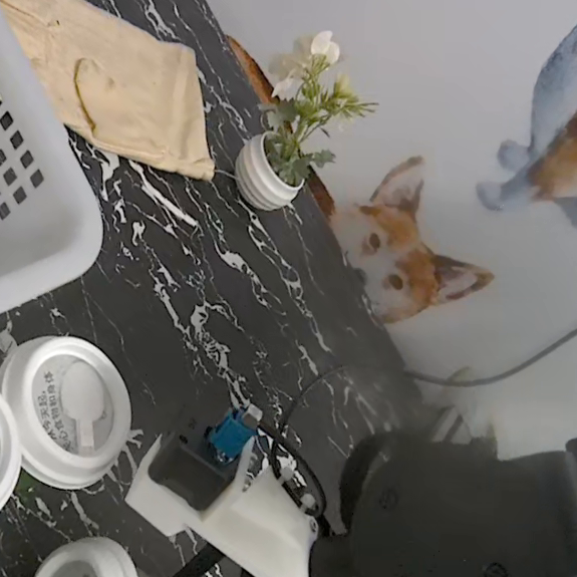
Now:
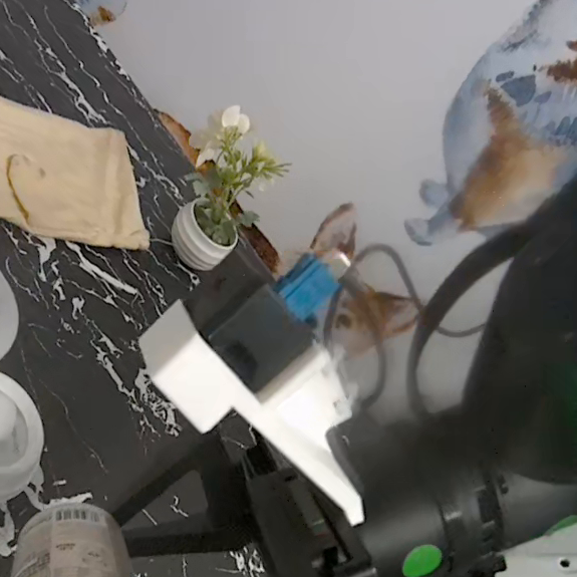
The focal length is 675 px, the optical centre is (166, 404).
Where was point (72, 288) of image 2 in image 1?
[133, 211]
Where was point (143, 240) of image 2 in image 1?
[208, 169]
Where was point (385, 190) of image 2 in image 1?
[461, 147]
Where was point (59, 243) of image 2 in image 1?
[123, 161]
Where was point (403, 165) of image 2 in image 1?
[486, 120]
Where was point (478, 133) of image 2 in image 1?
[572, 95]
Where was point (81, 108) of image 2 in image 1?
[151, 19]
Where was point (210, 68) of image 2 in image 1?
out of view
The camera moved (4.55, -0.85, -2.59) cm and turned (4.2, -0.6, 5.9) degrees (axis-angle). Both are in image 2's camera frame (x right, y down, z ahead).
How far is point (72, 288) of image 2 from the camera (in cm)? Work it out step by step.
Match in image 1: (133, 211)
Lens distortion: small, but non-square pixels can throw off triangulation
Depth by eye ≈ 55.1 cm
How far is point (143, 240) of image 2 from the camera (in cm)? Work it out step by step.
Match in image 1: (208, 169)
Lens distortion: small, but non-square pixels can throw off triangulation
Depth by eye ≈ 61.5 cm
